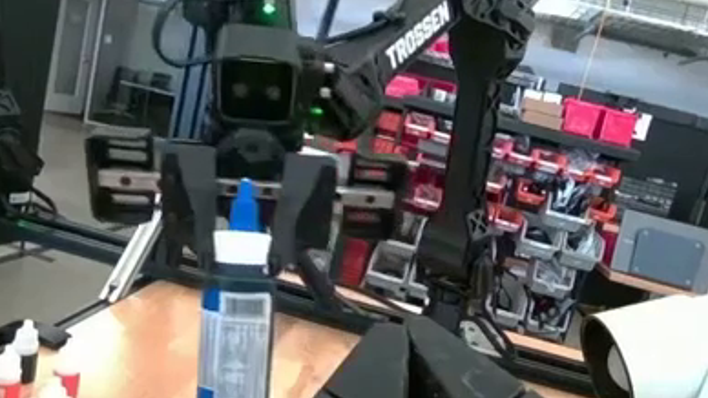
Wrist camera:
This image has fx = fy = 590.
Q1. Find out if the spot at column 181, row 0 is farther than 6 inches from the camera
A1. Yes

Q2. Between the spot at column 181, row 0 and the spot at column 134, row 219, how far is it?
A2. 5.4 inches or so.

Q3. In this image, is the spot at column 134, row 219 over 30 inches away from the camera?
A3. No

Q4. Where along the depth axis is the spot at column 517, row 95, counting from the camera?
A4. Looks like 89.5 inches.

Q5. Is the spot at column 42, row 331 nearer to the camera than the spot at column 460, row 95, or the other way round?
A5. I'd say the spot at column 42, row 331.

